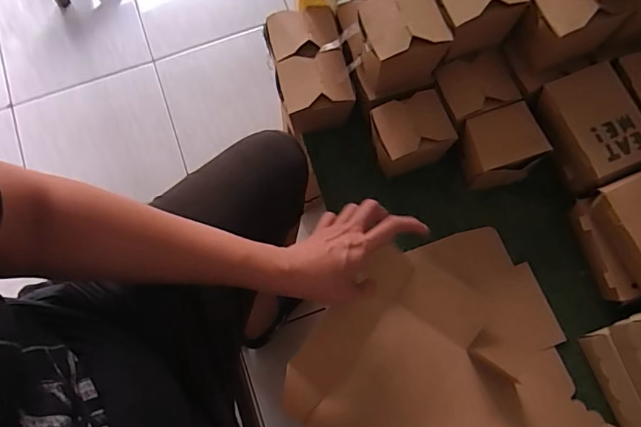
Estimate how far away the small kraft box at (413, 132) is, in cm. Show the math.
Edges: (374, 147), (450, 118)
Physical span ≈ 11.5 cm
Span in pixels = √((450 - 374)² + (147 - 118)²) = 81 px
Focal length ≈ 450 px
Depth = focal length · physical span / span in pixels = 450 · 11.5 / 81 = 63.9 cm
